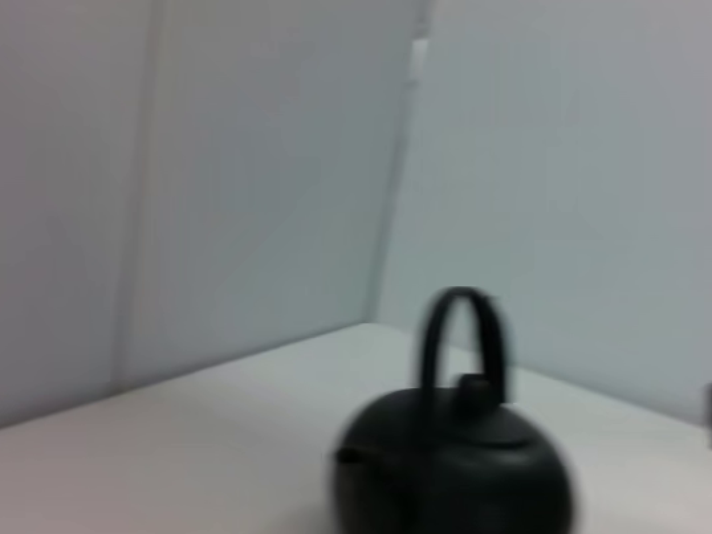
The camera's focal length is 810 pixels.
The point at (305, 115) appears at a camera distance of 733 mm.
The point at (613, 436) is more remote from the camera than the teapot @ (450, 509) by 333 mm.
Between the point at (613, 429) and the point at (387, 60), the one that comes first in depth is the point at (613, 429).
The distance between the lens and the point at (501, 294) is 876 mm.
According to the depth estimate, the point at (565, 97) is 820 mm from the camera.
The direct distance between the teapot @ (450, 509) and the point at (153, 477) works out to 197 mm.
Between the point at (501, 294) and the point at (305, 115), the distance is 300 mm.
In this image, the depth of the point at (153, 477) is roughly 486 mm.
